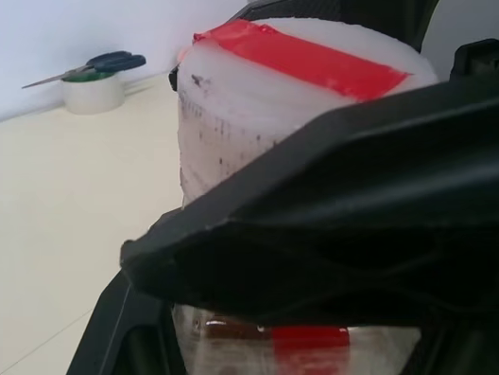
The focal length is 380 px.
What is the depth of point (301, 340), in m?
0.06
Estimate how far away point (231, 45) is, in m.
0.06
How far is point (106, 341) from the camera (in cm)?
5.8
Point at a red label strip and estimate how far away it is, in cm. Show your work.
Location: (311, 354)
Edge pixels: (275, 366), (347, 366)
Span in the image = 347 - 275 = 72 px
Real span: about 1.2 cm
Distance from the camera = focal length * real span / span in the image = 380 * 1.2 / 72 = 6.3 cm
